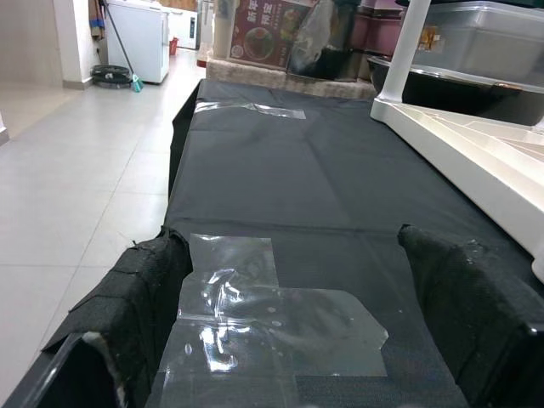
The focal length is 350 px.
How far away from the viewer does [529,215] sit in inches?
11.85

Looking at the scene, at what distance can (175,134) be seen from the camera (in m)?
0.816

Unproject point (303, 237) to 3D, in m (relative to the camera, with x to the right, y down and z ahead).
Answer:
(0.019, 0.023, 0.259)

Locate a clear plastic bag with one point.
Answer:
(272, 320)

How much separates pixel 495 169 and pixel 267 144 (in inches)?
10.01

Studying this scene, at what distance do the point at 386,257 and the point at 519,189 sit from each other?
0.171 m

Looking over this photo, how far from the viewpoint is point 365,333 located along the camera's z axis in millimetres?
184

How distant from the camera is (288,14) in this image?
101.7 cm

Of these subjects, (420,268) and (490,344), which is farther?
(420,268)

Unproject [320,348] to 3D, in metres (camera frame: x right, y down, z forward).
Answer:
(0.021, 0.069, 0.171)

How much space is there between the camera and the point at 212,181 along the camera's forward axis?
1.037ft

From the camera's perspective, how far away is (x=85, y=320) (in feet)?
0.201

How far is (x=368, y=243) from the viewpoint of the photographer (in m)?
0.266

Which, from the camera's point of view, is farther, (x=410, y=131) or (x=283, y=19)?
(x=283, y=19)

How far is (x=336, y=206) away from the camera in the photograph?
12.25 inches

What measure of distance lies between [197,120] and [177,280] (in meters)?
0.402

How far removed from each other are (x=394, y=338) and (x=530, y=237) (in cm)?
19.2

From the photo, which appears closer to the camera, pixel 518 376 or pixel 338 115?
pixel 518 376
